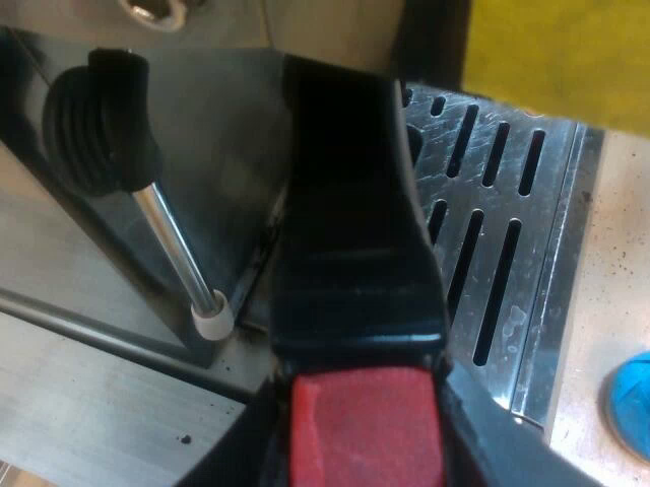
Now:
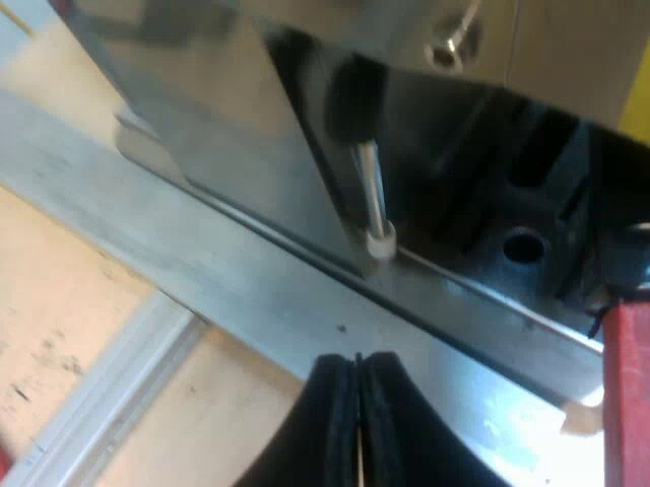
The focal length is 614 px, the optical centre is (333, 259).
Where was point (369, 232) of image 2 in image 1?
[193, 309]
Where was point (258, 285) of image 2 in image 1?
[68, 403]
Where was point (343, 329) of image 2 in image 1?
[188, 440]
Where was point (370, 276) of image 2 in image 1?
[213, 363]
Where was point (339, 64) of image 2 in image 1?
[57, 74]
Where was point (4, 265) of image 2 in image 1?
out of view
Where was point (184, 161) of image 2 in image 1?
out of view
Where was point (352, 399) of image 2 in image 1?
on the gripper
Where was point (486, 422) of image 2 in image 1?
out of view
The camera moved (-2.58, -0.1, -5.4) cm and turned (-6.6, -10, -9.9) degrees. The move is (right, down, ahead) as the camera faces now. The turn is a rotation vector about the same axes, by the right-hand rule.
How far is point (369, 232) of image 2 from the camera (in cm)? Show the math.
Match in image 1: (193, 309)
Lens distortion: small
With the camera's turn undone = (193, 309) rotated by (6.6, 10, 9.9) degrees = (302, 223)
Disparity in x = 302 - 369 = -67 px
Pixels from centre = 302 - 333 = -31 px
Depth = (focal length × move right - pixels from centre × move ahead) / disparity = (614 × (-2.58) - (-31) × (-5.4)) / (-67) = (-1584.12 - 167.4) / (-67) = -1751.52 / (-67) = 26.1 cm
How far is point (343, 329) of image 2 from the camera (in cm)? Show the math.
Match in image 1: (188, 440)
Lens distortion: small
With the camera's turn undone = (188, 440) rotated by (6.6, 10, 9.9) degrees = (278, 345)
Disparity in x = 278 - 343 = -65 px
Pixels from centre = 278 - 333 = -55 px
Depth = (focal length × move right - pixels from centre × move ahead) / disparity = (614 × (-2.58) - (-55) × (-5.4)) / (-65) = (-1584.12 - 297) / (-65) = -1881.12 / (-65) = 28.9 cm
